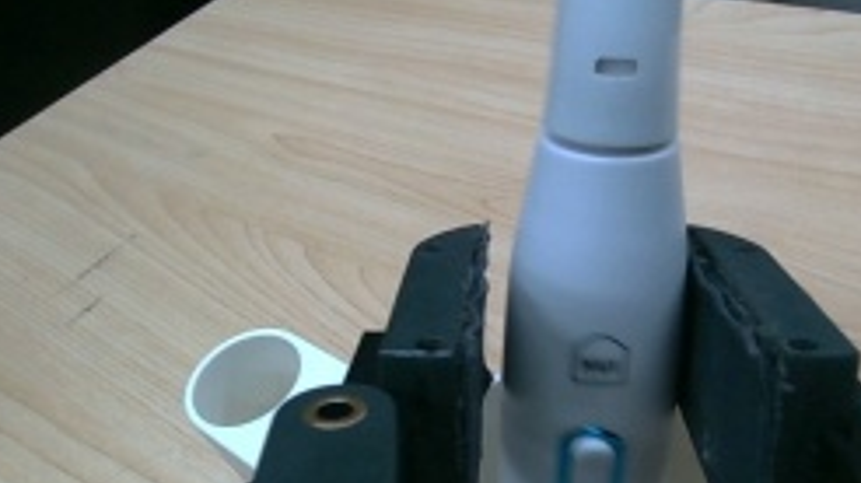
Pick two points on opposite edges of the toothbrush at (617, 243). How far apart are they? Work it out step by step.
Physical size: about 2.0 cm
Edges: (516, 234), (687, 250)
Size in the image = sqrt((687 - 516)^2 + (250 - 234)^2) = 172 px
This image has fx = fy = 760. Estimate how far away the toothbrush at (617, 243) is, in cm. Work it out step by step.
Depth = focal length * physical size / size in the image = 760 * 2.0 / 172 = 8.8 cm
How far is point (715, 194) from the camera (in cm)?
29.2
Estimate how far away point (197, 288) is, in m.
0.298
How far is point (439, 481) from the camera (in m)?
0.076
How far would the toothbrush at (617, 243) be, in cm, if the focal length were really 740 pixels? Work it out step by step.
Depth = focal length * physical size / size in the image = 740 * 2.0 / 172 = 8.6 cm
